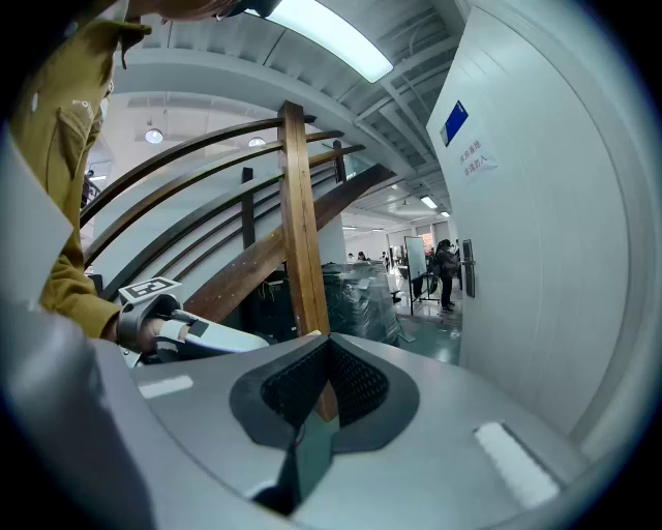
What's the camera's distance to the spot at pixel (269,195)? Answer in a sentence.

The scene depth at the spot at pixel (269,195) is 2.11 m.

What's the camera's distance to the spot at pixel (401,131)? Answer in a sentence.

The scene depth at the spot at pixel (401,131) is 1.20 m.

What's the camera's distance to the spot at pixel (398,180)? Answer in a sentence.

The scene depth at the spot at pixel (398,180) is 2.28 m.

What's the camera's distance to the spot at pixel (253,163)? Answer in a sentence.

The scene depth at the spot at pixel (253,163) is 1.90 m.

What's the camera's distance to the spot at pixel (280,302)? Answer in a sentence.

The scene depth at the spot at pixel (280,302) is 1.24 m.

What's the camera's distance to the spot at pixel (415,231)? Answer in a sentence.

The scene depth at the spot at pixel (415,231) is 4.61 m.

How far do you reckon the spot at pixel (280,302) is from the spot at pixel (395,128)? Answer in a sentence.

In the real scene, the spot at pixel (280,302) and the spot at pixel (395,128) are separated by 2.17 m, point to point.

